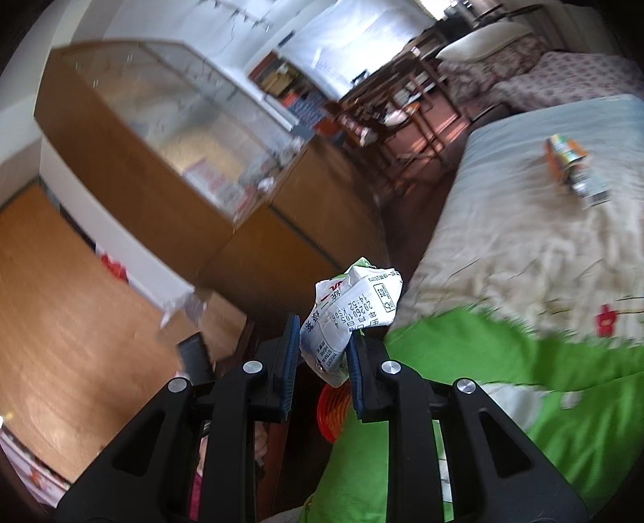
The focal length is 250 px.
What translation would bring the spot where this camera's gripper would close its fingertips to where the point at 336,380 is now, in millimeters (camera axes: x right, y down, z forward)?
(5, 25, -15)

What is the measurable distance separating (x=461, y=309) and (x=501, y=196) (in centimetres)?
19.5

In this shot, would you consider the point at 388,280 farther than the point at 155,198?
No

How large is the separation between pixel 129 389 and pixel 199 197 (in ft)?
2.785

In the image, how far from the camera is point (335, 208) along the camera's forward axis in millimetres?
1037

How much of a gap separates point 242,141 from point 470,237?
43.59 inches

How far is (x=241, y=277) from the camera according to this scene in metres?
0.866

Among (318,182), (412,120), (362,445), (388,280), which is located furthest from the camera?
(412,120)

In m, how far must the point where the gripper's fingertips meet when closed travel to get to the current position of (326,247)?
0.668

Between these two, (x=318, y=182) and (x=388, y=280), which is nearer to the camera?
(x=388, y=280)

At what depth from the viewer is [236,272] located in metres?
0.853

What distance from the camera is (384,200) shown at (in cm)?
176.4

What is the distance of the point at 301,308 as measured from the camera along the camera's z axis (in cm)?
93.2

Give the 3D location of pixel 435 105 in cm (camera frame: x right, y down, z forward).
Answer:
(132.6, -180.5, 231.9)

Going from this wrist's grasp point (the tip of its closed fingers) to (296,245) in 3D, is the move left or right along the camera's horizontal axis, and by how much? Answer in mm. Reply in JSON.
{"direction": "left", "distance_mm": 84}

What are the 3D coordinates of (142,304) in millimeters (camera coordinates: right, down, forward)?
(-879, 225, 956)

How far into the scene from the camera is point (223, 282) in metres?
0.896

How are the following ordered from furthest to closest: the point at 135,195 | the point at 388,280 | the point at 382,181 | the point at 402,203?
the point at 382,181 → the point at 402,203 → the point at 135,195 → the point at 388,280

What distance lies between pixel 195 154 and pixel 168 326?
66.8 cm

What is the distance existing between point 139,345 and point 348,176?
149.4 cm

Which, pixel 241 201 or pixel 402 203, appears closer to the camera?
pixel 241 201

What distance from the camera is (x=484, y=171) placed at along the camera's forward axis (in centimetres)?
34.9

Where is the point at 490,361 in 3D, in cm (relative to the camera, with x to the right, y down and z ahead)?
(14.8, 9.2, 16.9)

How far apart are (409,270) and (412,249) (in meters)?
0.135

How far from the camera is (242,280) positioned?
0.875 m

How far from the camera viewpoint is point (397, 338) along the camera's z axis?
0.254 meters

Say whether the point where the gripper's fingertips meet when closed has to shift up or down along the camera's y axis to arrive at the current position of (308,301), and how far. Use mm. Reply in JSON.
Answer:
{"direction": "down", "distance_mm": 125}
